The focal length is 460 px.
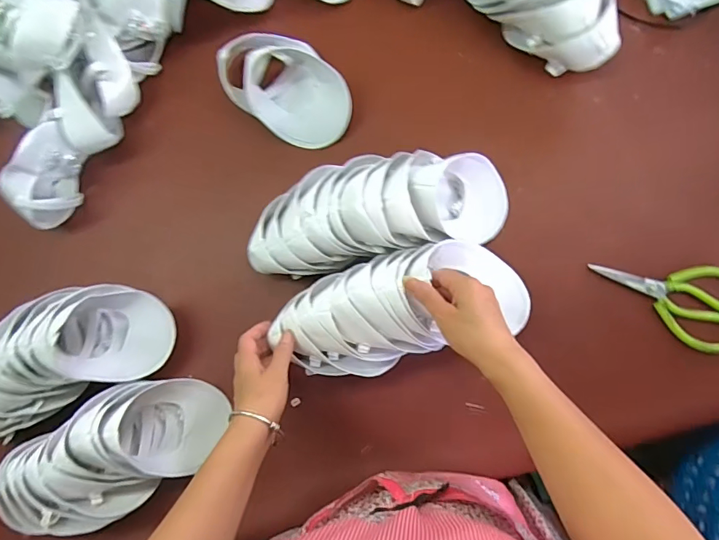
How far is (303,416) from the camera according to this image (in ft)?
2.059

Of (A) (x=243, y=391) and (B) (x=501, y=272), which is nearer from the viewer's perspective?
(A) (x=243, y=391)

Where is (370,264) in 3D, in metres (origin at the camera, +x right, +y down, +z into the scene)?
(0.013, -0.007, 0.545)

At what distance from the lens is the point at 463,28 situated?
2.076 feet

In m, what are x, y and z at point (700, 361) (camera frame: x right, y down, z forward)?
(0.423, 0.114, 0.565)

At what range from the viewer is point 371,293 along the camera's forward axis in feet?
1.732

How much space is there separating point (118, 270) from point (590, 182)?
0.723 m

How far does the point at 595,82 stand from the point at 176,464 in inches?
30.04

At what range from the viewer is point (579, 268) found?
0.597 meters

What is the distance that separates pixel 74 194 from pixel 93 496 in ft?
1.376

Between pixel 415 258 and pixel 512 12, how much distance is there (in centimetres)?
35.2

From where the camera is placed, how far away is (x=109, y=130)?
64.4cm

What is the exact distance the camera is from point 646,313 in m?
0.580

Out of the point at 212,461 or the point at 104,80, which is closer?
the point at 212,461

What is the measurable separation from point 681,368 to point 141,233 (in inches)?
31.50

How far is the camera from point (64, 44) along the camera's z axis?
58.1cm

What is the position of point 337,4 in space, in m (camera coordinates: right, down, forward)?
(-0.033, -0.391, 0.671)

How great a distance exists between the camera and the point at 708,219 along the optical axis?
0.587m

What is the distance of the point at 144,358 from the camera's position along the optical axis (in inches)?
24.34

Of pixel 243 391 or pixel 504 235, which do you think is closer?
pixel 243 391

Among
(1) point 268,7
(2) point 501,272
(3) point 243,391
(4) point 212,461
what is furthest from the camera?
(1) point 268,7

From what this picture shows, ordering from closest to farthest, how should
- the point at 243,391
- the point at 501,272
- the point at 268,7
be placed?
the point at 243,391 → the point at 501,272 → the point at 268,7

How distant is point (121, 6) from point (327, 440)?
2.096ft
